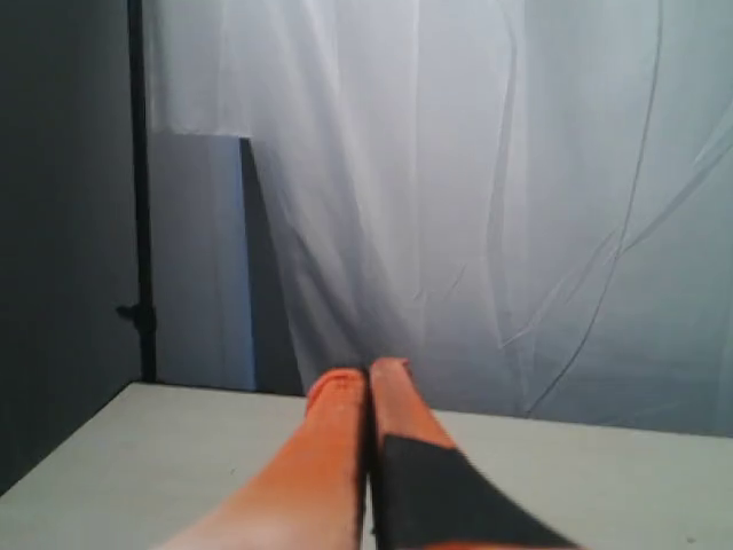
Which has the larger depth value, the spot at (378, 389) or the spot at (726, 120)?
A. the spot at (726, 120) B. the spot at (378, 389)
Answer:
A
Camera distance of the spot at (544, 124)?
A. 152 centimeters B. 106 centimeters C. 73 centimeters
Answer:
C
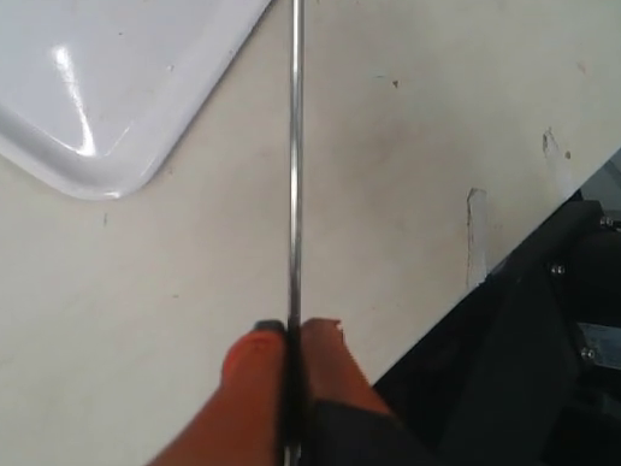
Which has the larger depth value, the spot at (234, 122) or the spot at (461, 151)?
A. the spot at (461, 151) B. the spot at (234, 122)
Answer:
A
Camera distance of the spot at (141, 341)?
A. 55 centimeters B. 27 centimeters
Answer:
B
